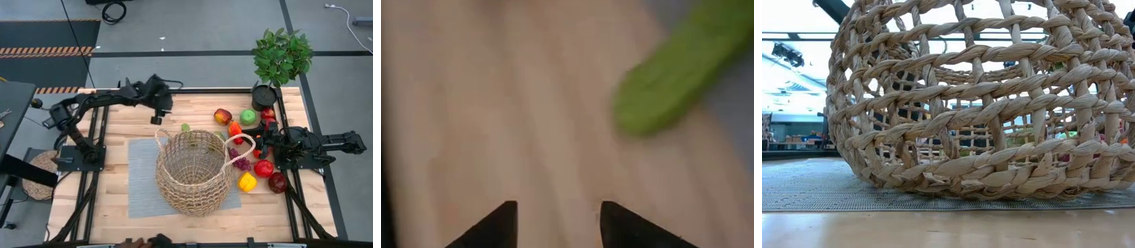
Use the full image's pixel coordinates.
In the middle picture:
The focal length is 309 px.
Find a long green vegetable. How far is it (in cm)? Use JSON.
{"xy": [697, 60], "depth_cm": 16.6}
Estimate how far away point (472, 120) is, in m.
0.241
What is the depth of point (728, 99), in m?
0.181
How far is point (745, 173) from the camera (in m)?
0.171
